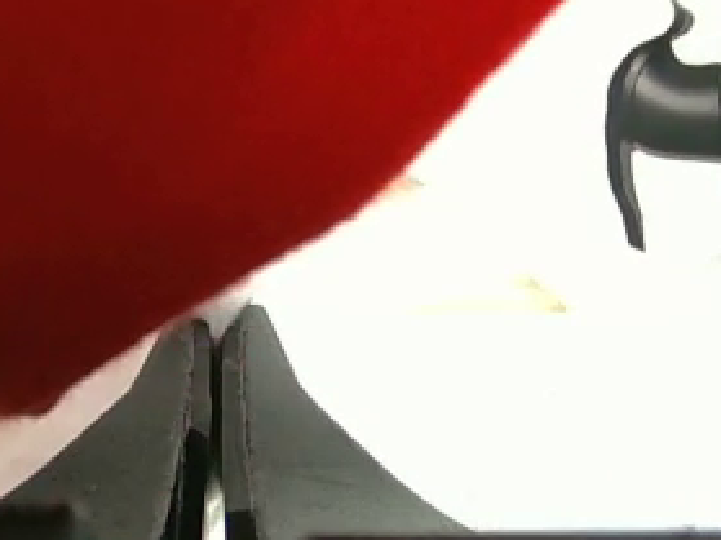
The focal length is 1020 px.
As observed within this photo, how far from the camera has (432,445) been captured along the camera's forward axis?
0.32 m

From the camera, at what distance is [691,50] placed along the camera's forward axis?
33.2 cm

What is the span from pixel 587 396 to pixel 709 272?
7.1 centimetres

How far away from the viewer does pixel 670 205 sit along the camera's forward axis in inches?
12.97

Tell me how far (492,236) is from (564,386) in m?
0.07

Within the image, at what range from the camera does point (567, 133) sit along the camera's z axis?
0.31 meters

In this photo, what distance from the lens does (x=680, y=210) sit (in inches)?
13.03

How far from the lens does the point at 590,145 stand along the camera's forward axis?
318mm

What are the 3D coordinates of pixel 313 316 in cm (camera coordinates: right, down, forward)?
(-1.3, 1.2, 27.8)

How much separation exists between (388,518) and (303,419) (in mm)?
23

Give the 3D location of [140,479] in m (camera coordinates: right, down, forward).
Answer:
(-0.019, 0.018, 0.086)

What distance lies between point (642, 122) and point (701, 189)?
0.093 feet

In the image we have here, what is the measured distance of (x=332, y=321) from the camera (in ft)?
0.93

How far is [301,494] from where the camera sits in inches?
3.29

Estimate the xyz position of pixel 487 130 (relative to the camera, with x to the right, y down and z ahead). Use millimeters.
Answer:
(36, -41, 298)

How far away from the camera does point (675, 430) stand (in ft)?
1.34
